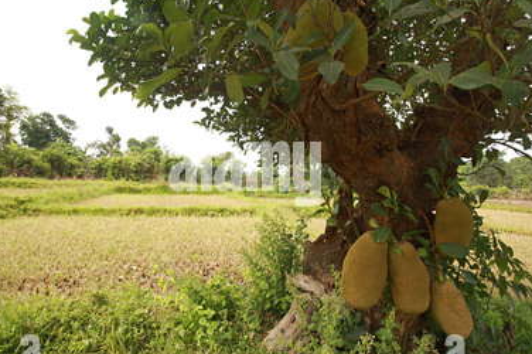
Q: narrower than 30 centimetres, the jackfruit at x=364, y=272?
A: Yes.
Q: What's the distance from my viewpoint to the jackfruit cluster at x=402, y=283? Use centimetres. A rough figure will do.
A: 158
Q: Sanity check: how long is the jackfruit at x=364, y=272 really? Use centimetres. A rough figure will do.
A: 40
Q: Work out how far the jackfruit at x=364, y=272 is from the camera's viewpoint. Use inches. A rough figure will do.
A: 61
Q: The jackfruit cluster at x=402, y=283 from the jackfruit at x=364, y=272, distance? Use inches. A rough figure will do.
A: 9
